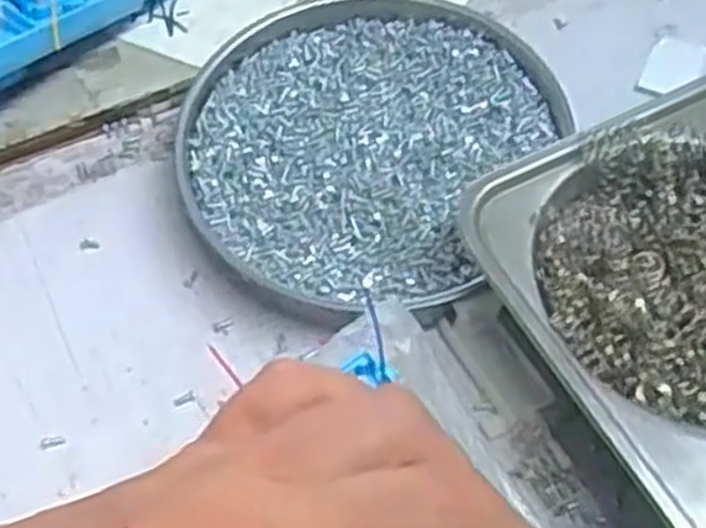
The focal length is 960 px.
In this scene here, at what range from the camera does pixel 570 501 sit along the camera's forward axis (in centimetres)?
29.2

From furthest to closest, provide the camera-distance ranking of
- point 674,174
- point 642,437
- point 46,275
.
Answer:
1. point 46,275
2. point 674,174
3. point 642,437

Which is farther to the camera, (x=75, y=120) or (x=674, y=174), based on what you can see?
(x=75, y=120)

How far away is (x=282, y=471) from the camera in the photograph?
187 millimetres

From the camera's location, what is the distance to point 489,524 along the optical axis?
177mm

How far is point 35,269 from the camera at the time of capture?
33.9 centimetres

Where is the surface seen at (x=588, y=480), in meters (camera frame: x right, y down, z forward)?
(0.071, 0.066, 0.295)

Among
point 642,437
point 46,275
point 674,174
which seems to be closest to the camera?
point 642,437

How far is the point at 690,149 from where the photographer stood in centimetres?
30.8

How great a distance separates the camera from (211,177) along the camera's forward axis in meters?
0.341

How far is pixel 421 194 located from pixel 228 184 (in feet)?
0.226

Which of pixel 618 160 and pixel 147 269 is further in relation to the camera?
pixel 147 269

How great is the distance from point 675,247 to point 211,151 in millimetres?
161

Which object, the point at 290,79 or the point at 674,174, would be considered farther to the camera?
the point at 290,79

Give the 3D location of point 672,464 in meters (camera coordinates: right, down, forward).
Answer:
(0.084, 0.053, 0.258)

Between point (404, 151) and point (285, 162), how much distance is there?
0.143ft

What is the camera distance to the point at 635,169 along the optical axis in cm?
30.7

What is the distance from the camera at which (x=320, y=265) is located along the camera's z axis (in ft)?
1.072

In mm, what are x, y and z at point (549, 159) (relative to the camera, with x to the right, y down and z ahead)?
(63, -33, 309)

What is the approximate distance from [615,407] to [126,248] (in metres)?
0.178

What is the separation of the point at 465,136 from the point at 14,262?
0.170 meters

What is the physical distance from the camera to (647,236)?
11.64 inches

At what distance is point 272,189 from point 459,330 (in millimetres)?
85
